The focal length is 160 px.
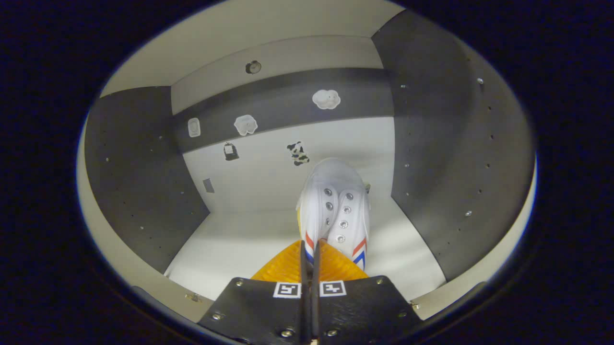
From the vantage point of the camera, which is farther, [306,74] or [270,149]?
[270,149]

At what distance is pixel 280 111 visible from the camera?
203 millimetres

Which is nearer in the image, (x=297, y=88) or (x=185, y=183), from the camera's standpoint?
(x=297, y=88)

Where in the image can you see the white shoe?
(336, 206)

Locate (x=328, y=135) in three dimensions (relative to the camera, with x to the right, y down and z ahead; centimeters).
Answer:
(3.1, -6.9, 22.0)

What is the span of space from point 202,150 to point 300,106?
0.637 ft

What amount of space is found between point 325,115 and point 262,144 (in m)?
0.107

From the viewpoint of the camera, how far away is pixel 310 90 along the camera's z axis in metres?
0.187

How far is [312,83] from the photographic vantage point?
0.181m

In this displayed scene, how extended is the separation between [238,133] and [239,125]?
1.5 centimetres

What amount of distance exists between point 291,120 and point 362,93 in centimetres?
11.7

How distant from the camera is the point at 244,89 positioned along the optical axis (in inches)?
7.21

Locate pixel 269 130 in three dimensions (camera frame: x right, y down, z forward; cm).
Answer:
(-5.8, -7.9, 21.6)

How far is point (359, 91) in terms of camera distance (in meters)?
0.184

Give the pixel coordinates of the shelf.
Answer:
[240,244]

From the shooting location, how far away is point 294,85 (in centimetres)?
18.3

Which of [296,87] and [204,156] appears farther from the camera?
[204,156]

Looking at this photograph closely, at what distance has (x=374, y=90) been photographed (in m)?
0.182

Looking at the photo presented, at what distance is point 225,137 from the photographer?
219 millimetres
